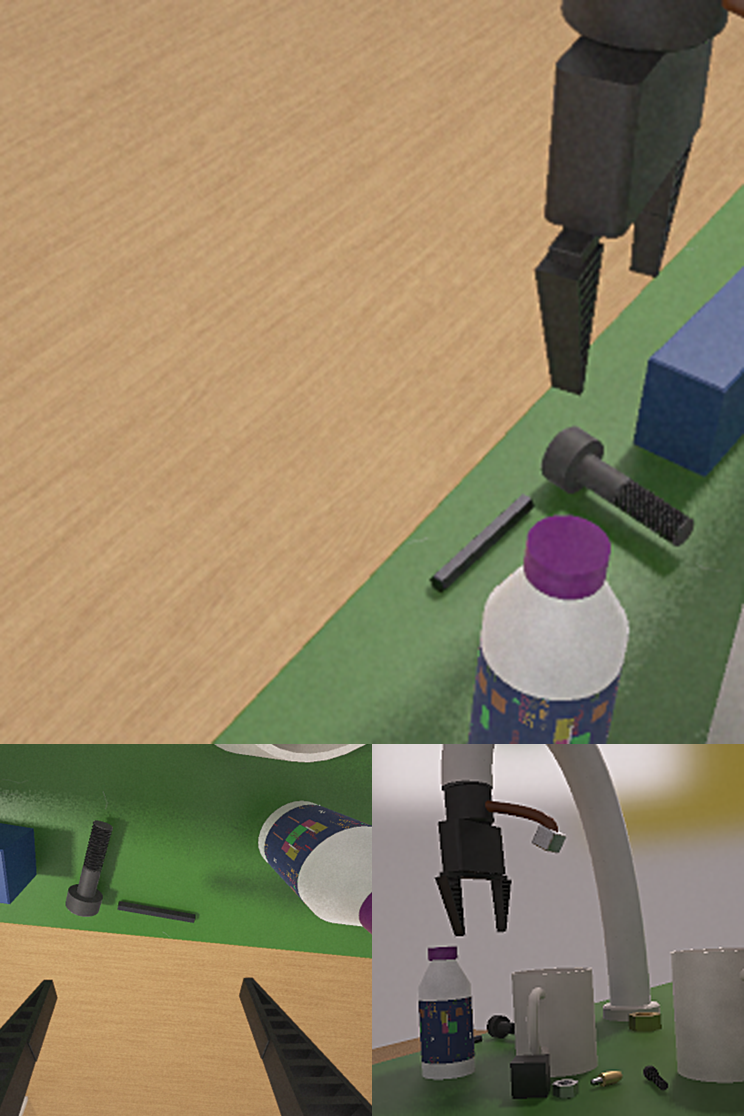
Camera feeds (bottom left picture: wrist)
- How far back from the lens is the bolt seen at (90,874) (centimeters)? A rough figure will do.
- That's 22 centimeters.
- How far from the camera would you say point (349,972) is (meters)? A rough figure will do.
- I'd say 1.69 meters.
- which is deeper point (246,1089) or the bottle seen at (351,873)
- Point (246,1089) is further.
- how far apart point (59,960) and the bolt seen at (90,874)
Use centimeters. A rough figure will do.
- Around 142 centimeters, point to point.
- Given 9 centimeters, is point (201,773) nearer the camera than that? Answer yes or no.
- no
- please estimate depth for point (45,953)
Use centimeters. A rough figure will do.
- Looks like 143 centimeters.
